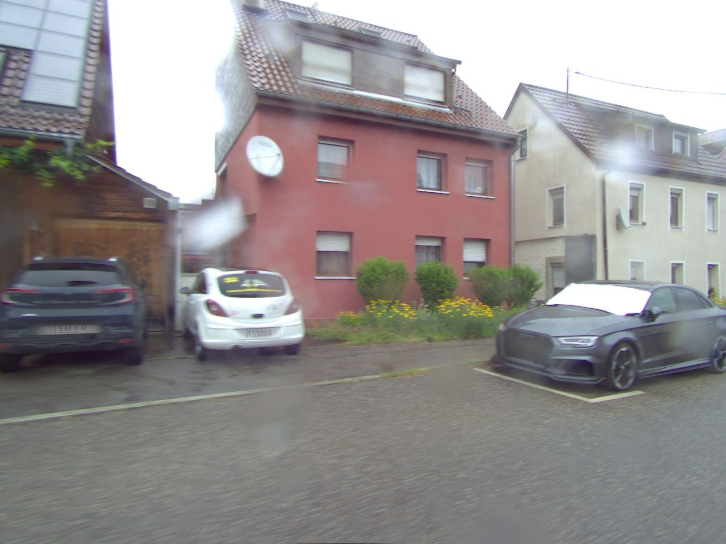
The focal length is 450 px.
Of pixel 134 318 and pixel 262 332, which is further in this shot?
pixel 262 332

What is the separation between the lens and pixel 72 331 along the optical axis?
5.66 meters

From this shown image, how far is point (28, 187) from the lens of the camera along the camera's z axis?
8.82m

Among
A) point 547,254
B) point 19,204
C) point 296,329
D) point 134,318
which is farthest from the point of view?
point 547,254

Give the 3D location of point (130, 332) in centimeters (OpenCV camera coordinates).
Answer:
(-326, 81, 613)

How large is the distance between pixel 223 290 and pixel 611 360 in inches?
218

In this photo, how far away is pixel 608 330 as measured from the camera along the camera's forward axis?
241 inches

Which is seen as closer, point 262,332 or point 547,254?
point 262,332

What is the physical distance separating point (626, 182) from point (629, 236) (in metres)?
1.93

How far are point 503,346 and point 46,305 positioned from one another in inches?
243

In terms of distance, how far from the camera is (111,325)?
19.4 feet

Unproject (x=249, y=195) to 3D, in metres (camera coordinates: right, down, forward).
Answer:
(-2.85, -1.85, 11.12)

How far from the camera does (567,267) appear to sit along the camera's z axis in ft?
55.1

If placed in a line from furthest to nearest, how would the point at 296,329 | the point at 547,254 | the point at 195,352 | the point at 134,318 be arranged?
the point at 547,254
the point at 296,329
the point at 195,352
the point at 134,318

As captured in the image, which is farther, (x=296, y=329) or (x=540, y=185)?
(x=540, y=185)

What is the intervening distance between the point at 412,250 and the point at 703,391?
808 cm

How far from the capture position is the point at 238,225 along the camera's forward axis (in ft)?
40.3

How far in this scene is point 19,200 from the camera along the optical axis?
8744mm

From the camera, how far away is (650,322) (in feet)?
20.6

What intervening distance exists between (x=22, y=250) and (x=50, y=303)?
14.1 ft

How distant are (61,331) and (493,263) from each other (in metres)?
10.5

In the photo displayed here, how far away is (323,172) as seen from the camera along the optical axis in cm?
1197

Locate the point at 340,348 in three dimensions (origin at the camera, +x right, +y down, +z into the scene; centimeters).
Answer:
(-44, 139, 839)
